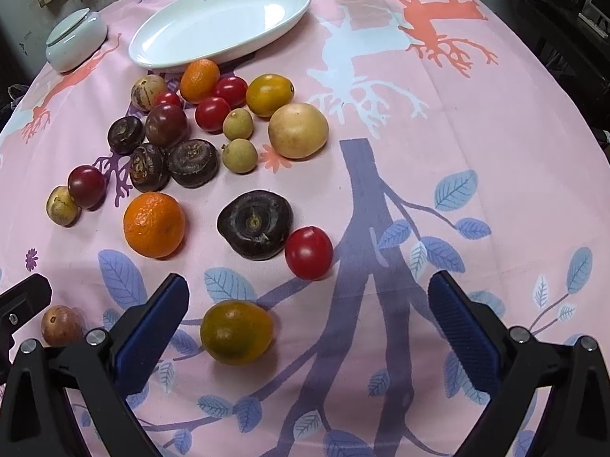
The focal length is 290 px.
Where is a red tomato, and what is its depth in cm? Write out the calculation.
Position in the image: (309, 252)
Endpoints: (308, 226), (308, 280)
Size in pixels = 280 - 226 = 54 px
True size: about 3.3 cm
Distance = focal length * true size / size in pixels = 290 * 3.3 / 54 = 17.7 cm
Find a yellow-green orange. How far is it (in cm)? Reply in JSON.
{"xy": [237, 331], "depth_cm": 13.8}
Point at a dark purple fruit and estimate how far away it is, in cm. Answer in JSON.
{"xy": [255, 223], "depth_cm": 18.1}
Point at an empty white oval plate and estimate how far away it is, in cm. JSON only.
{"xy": [220, 20], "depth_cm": 34.9}
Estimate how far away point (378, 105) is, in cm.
24.3
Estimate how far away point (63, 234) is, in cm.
20.7
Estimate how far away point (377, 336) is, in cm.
15.8
